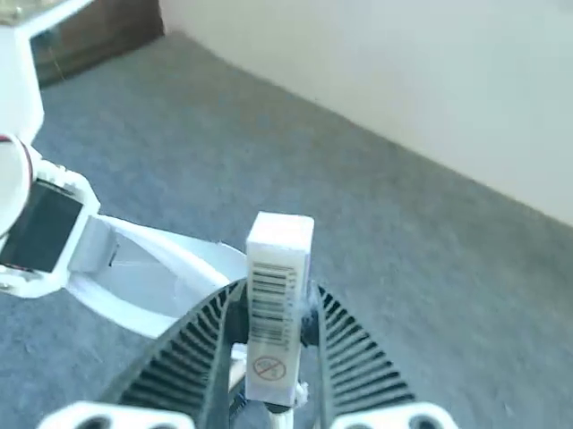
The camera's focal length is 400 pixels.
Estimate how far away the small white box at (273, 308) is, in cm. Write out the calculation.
Actual size ≈ 1.7 cm
Endpoints: (248, 307), (306, 311)
Apparent size = sqrt((306 - 248)^2 + (311 - 307)^2) = 58 px
Distance = focal length * actual size / apparent size = 400 * 1.7 / 58 = 11.7 cm
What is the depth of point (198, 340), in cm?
9.8
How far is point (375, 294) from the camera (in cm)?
39.7
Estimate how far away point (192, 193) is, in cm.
47.8
